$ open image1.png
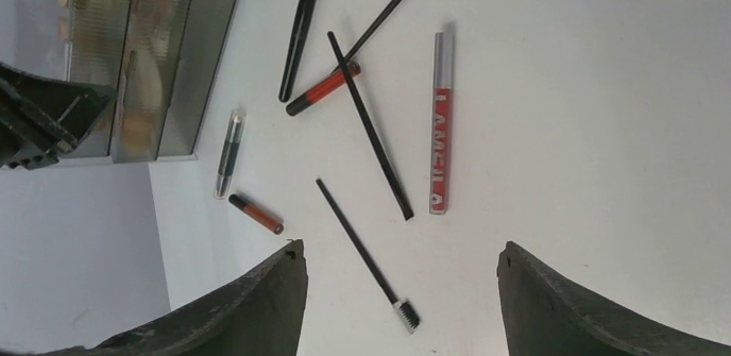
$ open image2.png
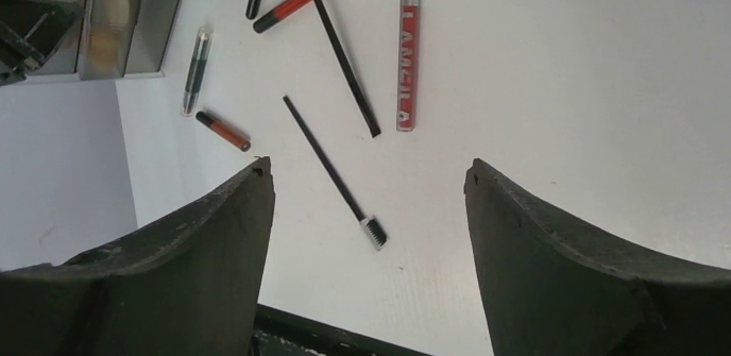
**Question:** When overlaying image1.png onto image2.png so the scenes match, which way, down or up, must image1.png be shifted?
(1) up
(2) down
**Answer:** (1) up

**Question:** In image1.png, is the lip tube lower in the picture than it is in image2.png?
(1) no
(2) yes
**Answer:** (2) yes

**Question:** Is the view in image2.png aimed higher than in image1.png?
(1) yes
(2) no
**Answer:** (2) no

